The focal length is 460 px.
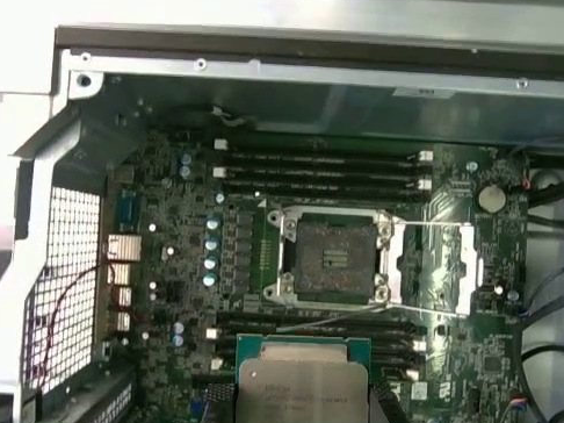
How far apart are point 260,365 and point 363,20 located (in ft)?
1.019

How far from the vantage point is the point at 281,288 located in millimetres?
338

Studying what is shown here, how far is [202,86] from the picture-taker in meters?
0.244

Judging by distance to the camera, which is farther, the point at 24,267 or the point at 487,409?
the point at 487,409

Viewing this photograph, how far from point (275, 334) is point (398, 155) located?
0.160 metres

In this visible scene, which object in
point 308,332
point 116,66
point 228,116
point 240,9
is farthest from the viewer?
point 240,9

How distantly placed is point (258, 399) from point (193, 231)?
8.15 inches

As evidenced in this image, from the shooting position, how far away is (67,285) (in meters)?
0.261

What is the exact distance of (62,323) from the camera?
0.839 feet

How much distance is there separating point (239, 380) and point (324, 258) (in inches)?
7.84

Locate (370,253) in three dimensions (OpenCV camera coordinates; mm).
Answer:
(65, 31, 340)

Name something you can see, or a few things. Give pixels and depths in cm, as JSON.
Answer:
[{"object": "cpu", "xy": [299, 411], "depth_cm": 14.8}]

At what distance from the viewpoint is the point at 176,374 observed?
1.109ft

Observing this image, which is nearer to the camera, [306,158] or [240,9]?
[306,158]

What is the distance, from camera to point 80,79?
200mm

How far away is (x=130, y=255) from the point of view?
312mm

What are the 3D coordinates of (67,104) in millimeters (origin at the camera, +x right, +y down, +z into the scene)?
(-93, -47, 199)

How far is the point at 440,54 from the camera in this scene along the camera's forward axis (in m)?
0.197
